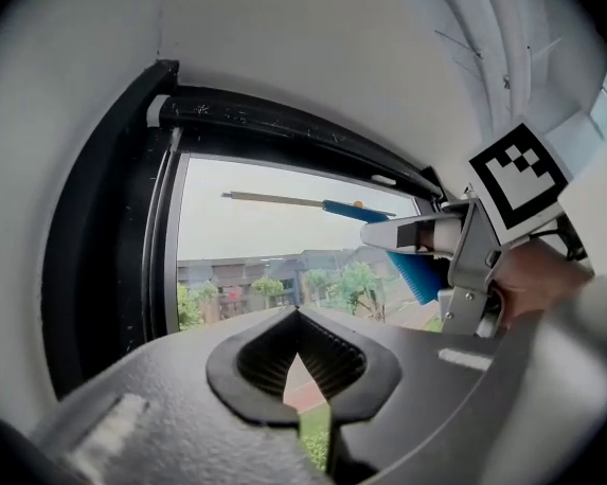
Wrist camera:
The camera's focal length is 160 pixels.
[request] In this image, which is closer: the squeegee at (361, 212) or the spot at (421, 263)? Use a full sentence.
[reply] Looking at the squeegee at (361, 212) and the spot at (421, 263), what sits nearer the lens is the spot at (421, 263).
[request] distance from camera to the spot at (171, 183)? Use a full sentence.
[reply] The z-distance from the camera to the spot at (171, 183) is 13.7 cm.
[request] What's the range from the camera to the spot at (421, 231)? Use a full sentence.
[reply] Relative to the camera, the spot at (421, 231) sits at a depth of 11.7 cm.
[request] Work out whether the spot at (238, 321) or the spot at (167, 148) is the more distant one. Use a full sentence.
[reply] Seen from the camera, of the spot at (238, 321) and the spot at (167, 148) the further one is the spot at (167, 148).
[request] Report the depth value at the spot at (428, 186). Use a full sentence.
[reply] Along the camera's viewing axis, the spot at (428, 186) is 42.1 cm out.
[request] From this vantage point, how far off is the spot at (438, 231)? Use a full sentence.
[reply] The camera's distance to the spot at (438, 231) comes out to 10.5 cm.
